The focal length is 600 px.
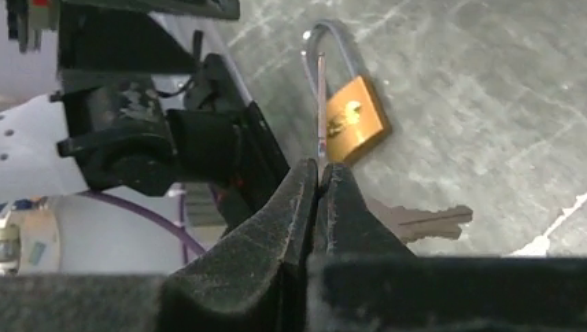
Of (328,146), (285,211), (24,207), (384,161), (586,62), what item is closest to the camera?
(285,211)

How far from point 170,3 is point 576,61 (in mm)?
210

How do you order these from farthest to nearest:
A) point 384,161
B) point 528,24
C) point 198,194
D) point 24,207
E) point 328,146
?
1. point 24,207
2. point 198,194
3. point 328,146
4. point 384,161
5. point 528,24

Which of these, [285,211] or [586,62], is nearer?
[285,211]

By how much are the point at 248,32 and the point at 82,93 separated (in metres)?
0.167

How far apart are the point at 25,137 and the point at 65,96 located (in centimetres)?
3.9

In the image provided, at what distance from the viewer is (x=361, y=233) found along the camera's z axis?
0.313ft

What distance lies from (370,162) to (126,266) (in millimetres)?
401

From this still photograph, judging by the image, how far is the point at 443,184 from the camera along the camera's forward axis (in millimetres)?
369

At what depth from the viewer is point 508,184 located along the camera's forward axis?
0.334 meters

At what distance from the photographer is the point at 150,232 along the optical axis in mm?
675

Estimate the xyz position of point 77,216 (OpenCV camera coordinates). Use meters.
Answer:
(-0.291, 0.065, 0.849)

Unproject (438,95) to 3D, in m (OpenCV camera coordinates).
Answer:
(0.093, -0.045, 0.374)

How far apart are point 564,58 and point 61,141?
334 millimetres

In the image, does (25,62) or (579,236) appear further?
(25,62)

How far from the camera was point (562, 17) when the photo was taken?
0.308 m

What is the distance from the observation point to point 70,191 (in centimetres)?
45.4

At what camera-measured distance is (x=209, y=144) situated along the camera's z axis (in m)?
0.499

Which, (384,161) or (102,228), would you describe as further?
(102,228)

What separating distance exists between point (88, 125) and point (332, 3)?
20.2 cm

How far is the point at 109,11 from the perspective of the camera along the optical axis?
35.4 centimetres

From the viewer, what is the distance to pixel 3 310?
3.6cm

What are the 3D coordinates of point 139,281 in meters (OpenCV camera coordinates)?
(-0.009, 0.006, 0.036)
